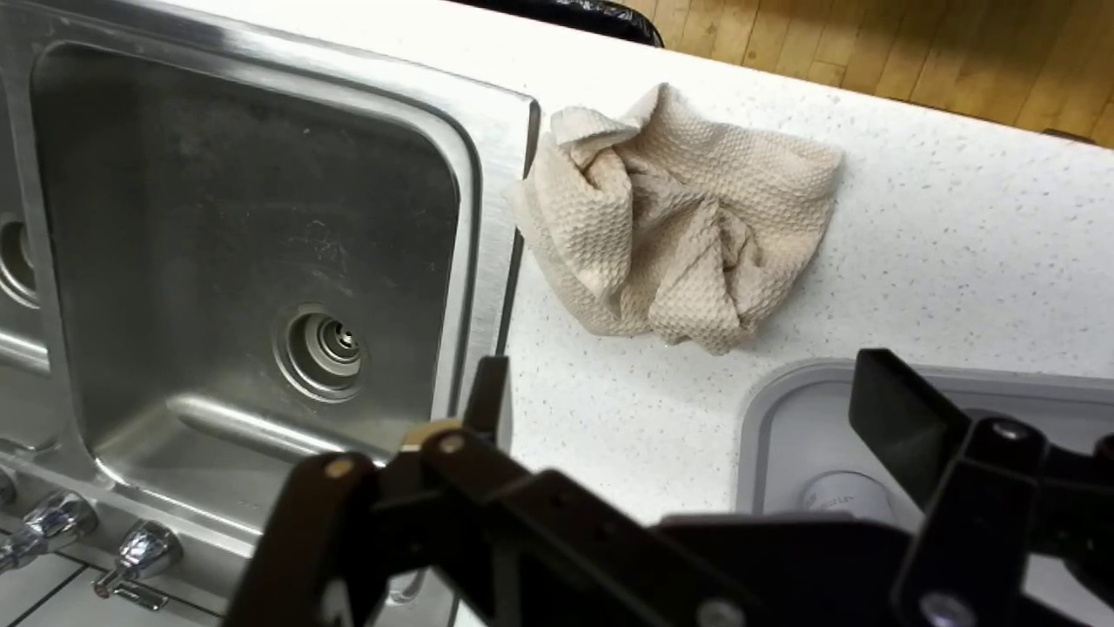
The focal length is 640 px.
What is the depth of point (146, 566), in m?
0.626
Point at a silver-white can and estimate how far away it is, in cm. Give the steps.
Location: (841, 490)
Edge pixels: (805, 487), (887, 500)
Span in the image = sqrt((887 - 805)^2 + (500 - 487)^2) = 83 px
Real span: about 5.4 cm
Distance = focal length * real span / span in the image = 640 * 5.4 / 83 = 41.6 cm
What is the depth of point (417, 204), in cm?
58.0
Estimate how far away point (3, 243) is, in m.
0.671
